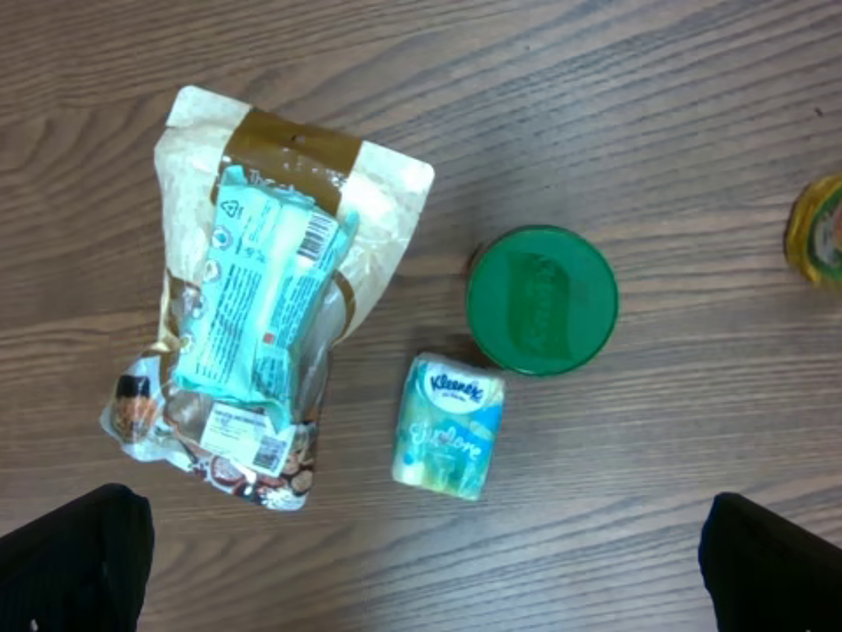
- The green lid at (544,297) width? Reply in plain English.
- The width across the green lid at (544,297) works out to 6.4 cm.
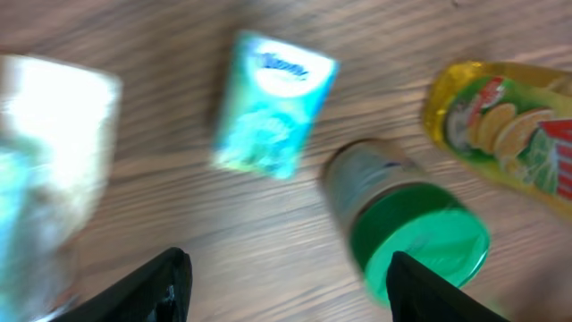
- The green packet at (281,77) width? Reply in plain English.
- The width across the green packet at (281,77) works out to 4.8 cm.
